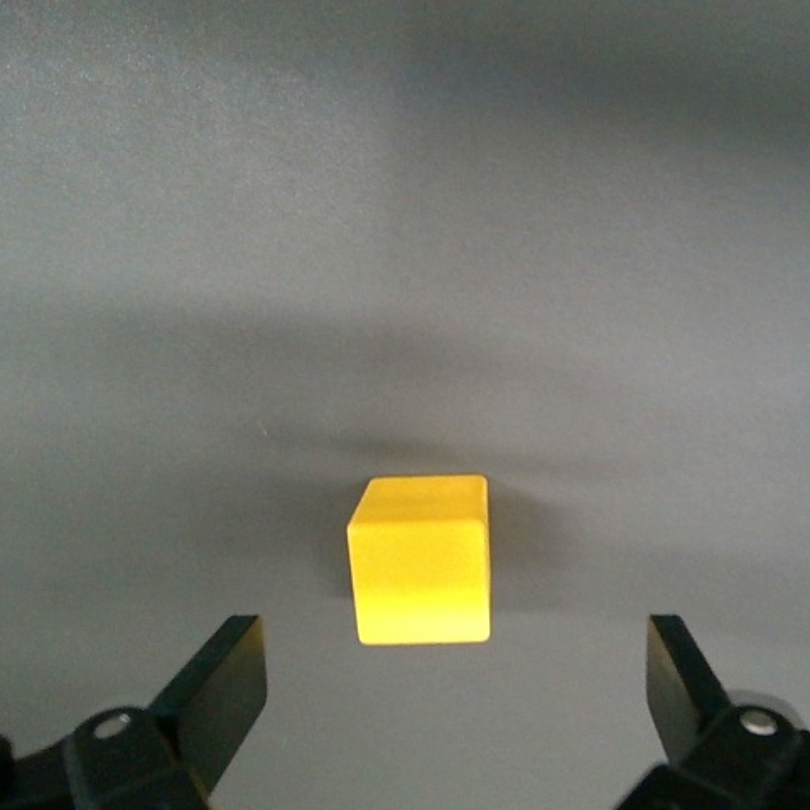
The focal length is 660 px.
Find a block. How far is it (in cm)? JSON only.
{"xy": [422, 556], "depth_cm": 23.2}
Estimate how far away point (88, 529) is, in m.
0.28
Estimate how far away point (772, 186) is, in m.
0.25
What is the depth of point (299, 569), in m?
0.29
